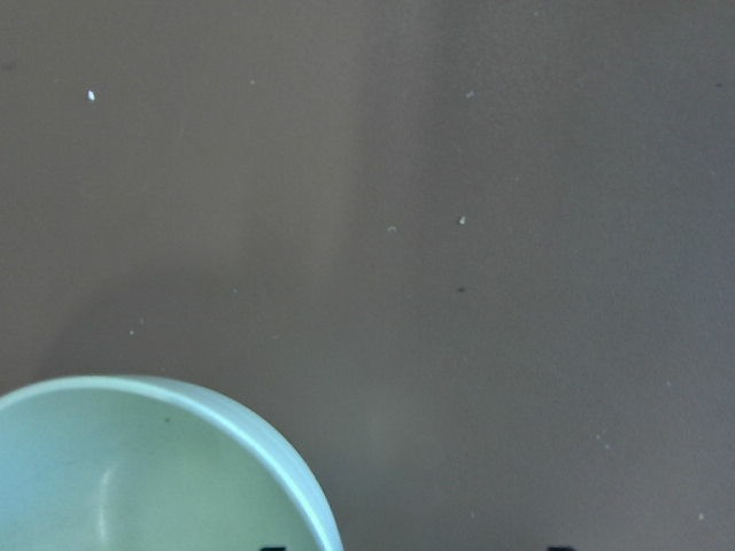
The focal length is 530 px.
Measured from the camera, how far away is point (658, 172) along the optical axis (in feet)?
0.562

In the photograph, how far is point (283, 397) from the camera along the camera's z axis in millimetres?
192

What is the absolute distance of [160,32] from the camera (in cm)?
19.4

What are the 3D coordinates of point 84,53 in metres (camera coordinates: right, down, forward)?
(-0.107, -0.083, 0.199)

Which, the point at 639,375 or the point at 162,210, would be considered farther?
the point at 162,210

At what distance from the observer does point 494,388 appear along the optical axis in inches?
7.13

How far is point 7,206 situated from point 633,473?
0.248 meters

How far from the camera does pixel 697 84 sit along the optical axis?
0.553ft

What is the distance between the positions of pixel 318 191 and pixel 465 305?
0.214 feet

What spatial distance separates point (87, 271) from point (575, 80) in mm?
187

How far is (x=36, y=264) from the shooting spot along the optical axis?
204 millimetres

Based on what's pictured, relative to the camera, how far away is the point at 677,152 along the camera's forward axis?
170 millimetres

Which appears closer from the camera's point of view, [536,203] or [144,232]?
[536,203]

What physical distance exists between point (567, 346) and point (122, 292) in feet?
0.530

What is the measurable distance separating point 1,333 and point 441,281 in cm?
17.2

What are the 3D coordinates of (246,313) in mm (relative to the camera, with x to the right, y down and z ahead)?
(-45, 15, 193)

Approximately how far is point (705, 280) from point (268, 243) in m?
0.146

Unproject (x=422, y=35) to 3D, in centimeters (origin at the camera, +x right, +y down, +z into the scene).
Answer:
(1.8, -8.1, 18.1)

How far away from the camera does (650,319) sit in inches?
6.81

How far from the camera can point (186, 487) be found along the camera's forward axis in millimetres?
193

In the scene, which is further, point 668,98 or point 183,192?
point 183,192
